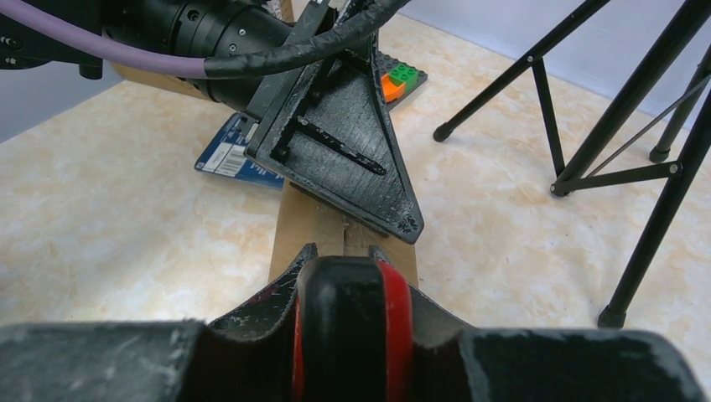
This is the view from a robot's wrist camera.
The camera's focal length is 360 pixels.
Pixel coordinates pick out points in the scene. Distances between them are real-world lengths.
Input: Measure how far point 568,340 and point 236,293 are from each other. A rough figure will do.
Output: Roughly 35 centimetres.
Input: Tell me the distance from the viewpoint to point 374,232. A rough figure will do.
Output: Roughly 24 centimetres.
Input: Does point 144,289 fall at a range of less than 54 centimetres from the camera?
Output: Yes.
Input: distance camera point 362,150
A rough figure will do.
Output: Roughly 17 centimetres.
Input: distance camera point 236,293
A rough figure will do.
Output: Roughly 35 centimetres.
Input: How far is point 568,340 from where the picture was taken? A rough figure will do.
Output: Roughly 4 centimetres.
